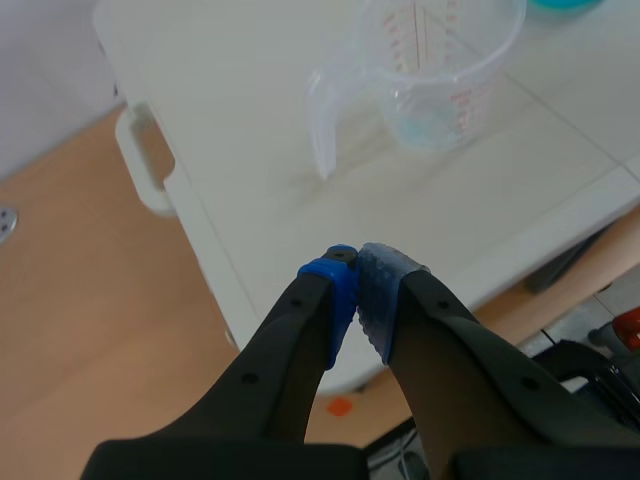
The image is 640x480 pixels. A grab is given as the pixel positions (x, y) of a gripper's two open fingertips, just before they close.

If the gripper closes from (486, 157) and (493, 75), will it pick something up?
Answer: No

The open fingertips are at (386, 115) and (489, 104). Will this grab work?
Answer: No

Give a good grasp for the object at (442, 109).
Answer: [[370, 110], [518, 75]]

